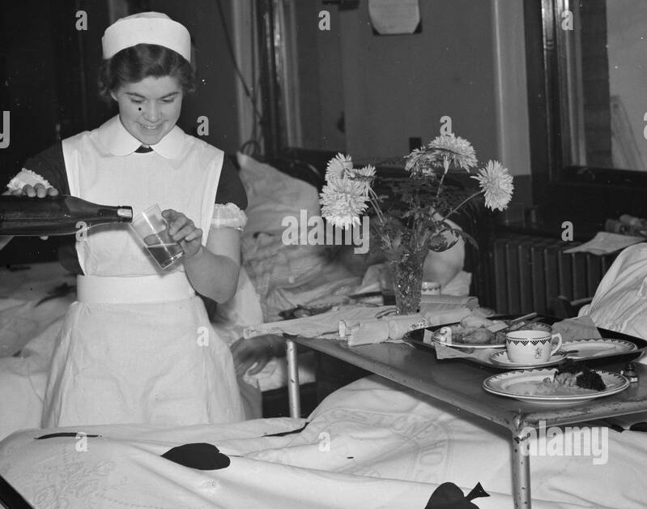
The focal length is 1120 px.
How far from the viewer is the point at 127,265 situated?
2845mm

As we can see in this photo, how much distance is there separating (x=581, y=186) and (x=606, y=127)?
0.24m

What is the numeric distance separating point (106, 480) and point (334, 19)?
349 centimetres

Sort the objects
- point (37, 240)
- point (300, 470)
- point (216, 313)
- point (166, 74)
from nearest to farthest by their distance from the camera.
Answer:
point (300, 470) < point (166, 74) < point (216, 313) < point (37, 240)

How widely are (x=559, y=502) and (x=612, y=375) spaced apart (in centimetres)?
29

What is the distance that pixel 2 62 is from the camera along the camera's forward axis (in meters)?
6.78

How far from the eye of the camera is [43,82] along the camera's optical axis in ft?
22.9

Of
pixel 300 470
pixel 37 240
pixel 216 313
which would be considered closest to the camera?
pixel 300 470

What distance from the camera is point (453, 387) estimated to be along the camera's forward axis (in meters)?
2.07

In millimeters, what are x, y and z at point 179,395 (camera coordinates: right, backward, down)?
(-363, -2810, 354)

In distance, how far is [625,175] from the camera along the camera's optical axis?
405cm

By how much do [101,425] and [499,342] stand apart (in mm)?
938

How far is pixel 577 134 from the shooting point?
433 centimetres

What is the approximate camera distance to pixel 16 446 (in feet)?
7.92

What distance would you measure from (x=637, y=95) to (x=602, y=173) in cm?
34

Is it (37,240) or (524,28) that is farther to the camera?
(37,240)

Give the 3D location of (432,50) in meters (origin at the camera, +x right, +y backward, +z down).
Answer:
(0.45, -4.63, -0.84)

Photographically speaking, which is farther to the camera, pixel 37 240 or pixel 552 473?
pixel 37 240

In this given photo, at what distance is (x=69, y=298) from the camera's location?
480 centimetres

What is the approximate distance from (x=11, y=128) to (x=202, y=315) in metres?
4.46

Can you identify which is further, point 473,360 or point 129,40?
point 129,40

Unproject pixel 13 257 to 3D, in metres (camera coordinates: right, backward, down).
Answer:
(-1.71, -6.15, 0.02)

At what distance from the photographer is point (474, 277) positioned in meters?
4.32
